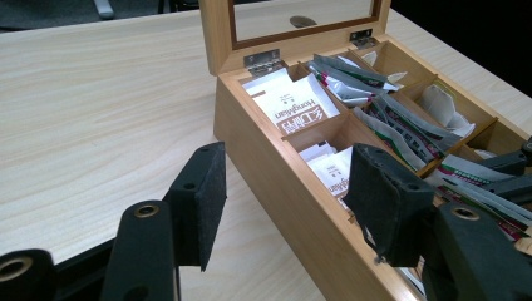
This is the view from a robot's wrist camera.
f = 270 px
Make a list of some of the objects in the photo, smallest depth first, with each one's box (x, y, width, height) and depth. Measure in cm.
1. white paper sachet: [307, 147, 46, 65], 21.2 cm
2. white paper sachet: [300, 142, 36, 20], 22.6 cm
3. wooden tea box: [200, 0, 328, 300], 22.6 cm
4. white paper sachet: [246, 73, 93, 62], 22.7 cm
5. white paper sachet: [242, 68, 50, 29], 24.0 cm
6. foil tea bag packet: [314, 54, 74, 34], 24.3 cm
7. white paper sachet: [420, 84, 56, 53], 27.6 cm
8. white paper sachet: [361, 51, 17, 15], 30.0 cm

